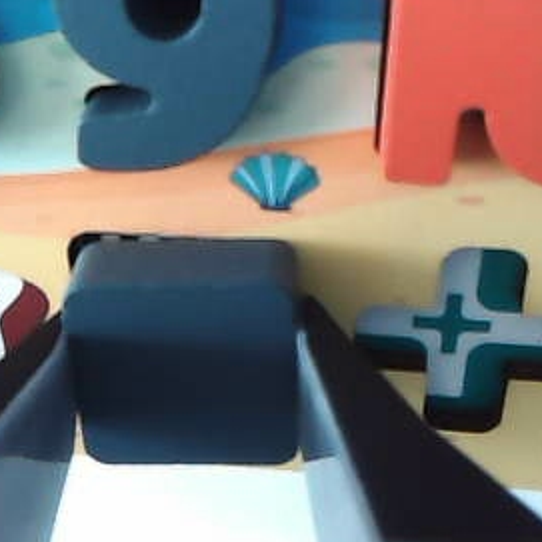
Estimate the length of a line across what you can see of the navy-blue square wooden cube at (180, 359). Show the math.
True size ~ 3.1 cm
Opposite edges: (180, 241), (180, 461)
Size in pixels = 461 - 241 = 220 px
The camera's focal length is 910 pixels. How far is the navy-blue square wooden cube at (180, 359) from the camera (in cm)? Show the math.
Distance from the camera = focal length * true size / size in pixels = 910 * 3.1 / 220 = 12.8 cm
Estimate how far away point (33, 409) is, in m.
0.091
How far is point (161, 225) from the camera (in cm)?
14.0
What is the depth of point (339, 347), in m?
0.109
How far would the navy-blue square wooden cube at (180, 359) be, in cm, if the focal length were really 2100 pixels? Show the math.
Distance from the camera = focal length * true size / size in pixels = 2100 * 3.1 / 220 = 29.6 cm
